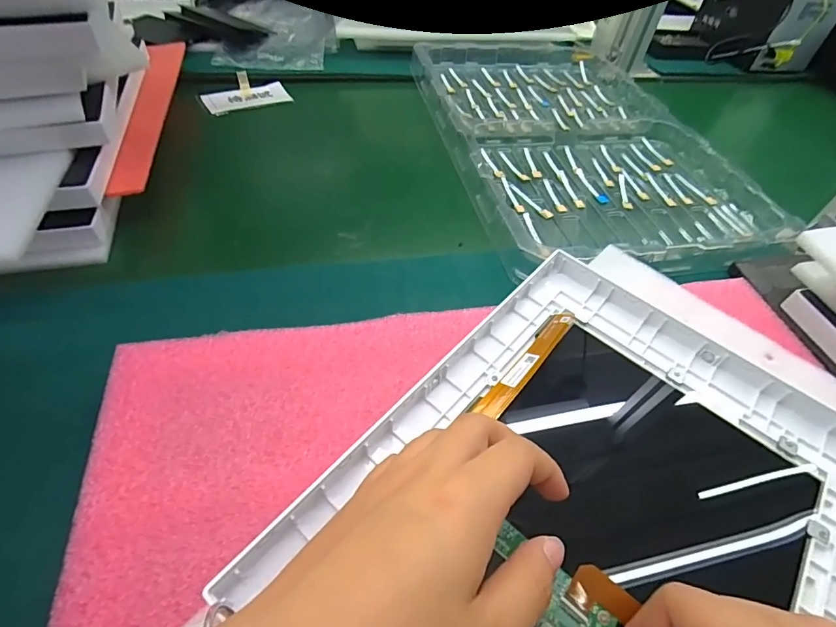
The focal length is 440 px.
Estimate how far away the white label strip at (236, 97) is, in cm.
57.9
